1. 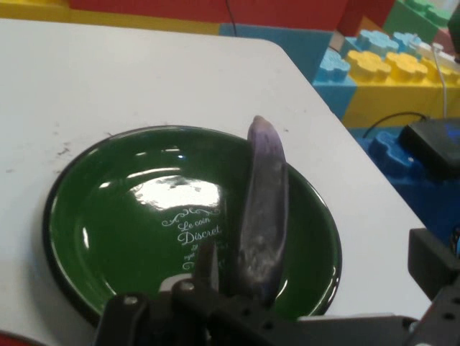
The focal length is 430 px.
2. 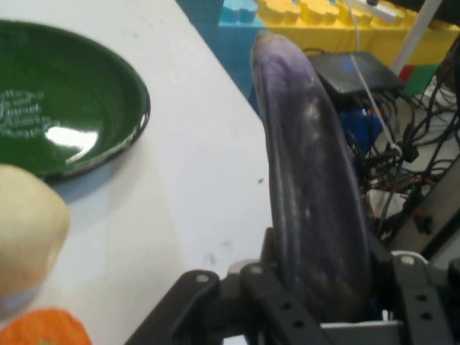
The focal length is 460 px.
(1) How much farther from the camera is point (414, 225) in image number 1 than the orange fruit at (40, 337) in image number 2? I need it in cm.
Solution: 22.0 centimetres.
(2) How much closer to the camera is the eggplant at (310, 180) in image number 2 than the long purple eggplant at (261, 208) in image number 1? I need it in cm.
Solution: 17.5 centimetres.
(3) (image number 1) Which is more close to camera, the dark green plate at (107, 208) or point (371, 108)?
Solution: The dark green plate at (107, 208).
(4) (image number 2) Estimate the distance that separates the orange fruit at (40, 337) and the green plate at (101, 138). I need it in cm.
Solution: 21.3 centimetres.
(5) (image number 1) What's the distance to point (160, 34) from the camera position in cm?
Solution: 62.0 centimetres.
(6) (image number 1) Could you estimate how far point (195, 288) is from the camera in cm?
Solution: 12.7 centimetres.
